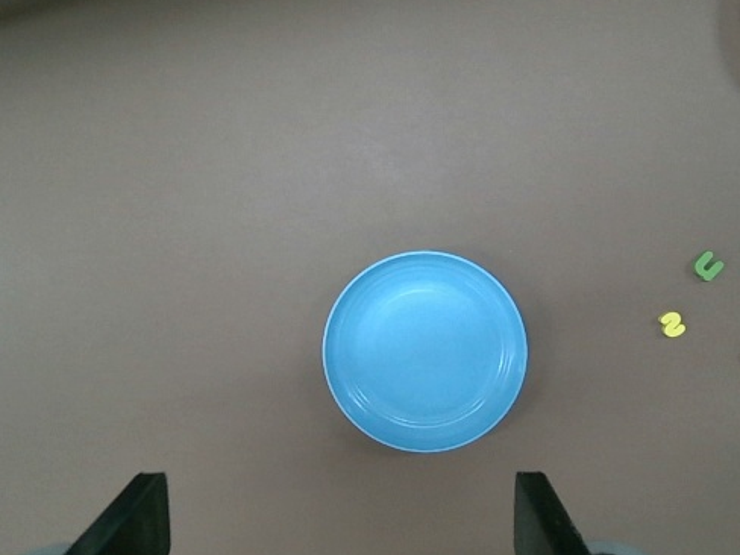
* **forward reach from the gripper tips to the blue plate at (425, 346):** 419 millimeters
* **the blue plate at (425, 346) lateral side relative to the gripper:** Right
